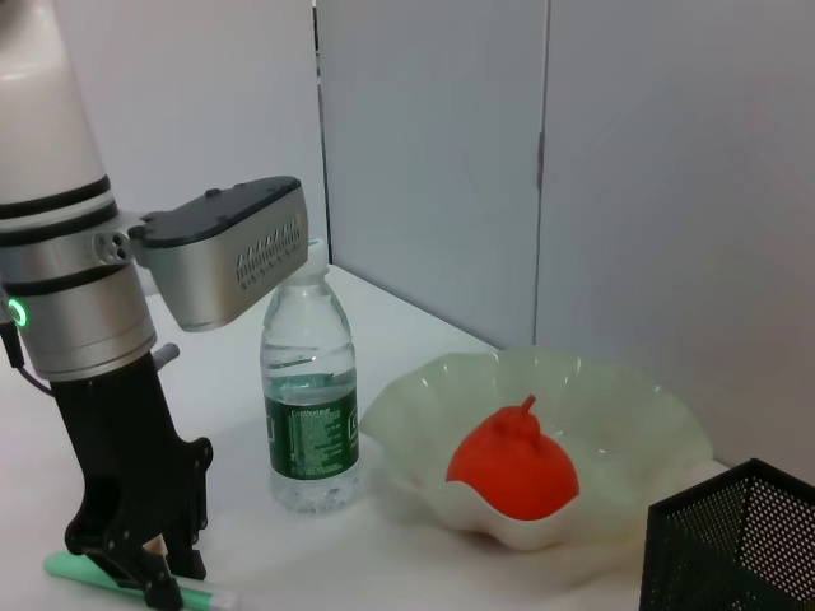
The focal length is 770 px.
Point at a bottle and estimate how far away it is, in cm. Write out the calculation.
Position in the image: (307, 346)
Opposite edges: (263, 378), (354, 373)
Apparent size = √((354 − 263)² + (378 − 373)²) = 91 px
Actual size ≈ 5.7 cm
Depth = focal length × actual size / apparent size = 770 × 5.7 / 91 = 48.2 cm
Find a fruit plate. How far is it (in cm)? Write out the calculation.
Position in the image: (632, 439)
Opposite edges: (386, 460), (704, 435)
Apparent size = √((704 − 386)² + (460 − 435)²) = 319 px
Actual size ≈ 20.2 cm
Depth = focal length × actual size / apparent size = 770 × 20.2 / 319 = 48.8 cm
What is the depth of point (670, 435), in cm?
51.2
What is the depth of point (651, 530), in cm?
32.5
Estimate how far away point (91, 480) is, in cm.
37.2
